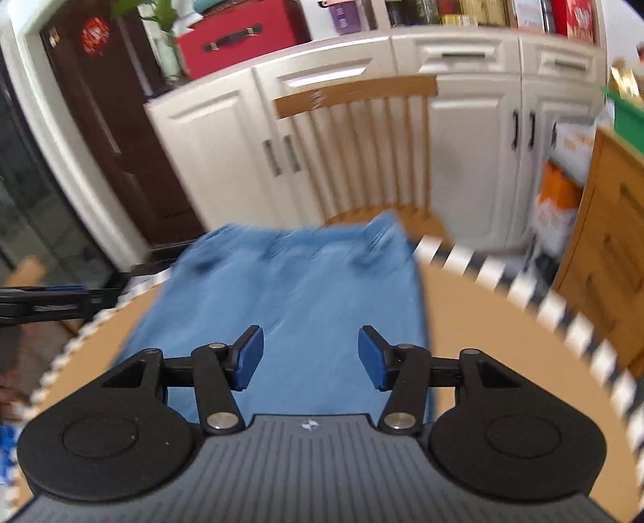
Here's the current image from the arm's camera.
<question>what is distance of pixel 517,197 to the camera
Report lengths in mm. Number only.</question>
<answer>1069</answer>
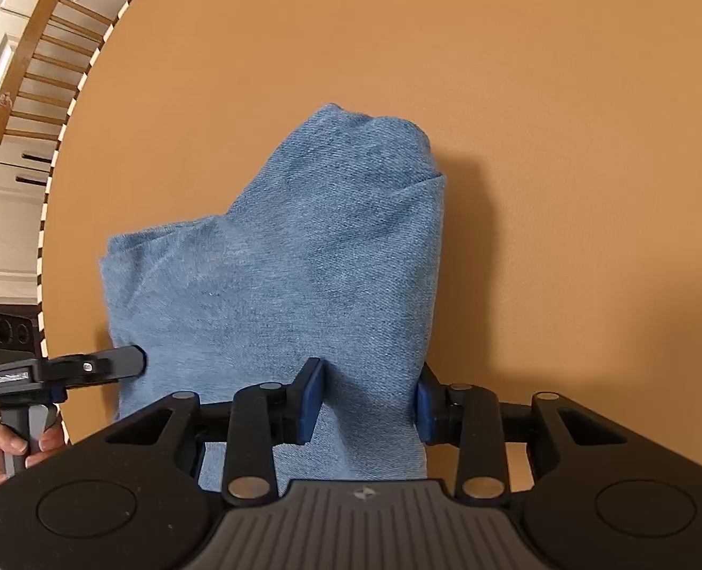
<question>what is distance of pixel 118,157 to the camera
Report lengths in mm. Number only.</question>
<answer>387</answer>
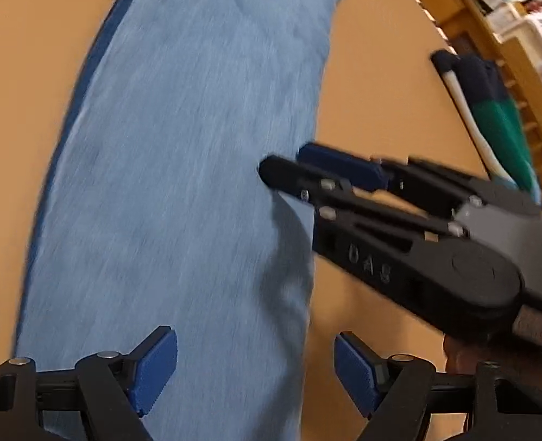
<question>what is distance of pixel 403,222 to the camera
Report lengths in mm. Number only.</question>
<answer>148</answer>
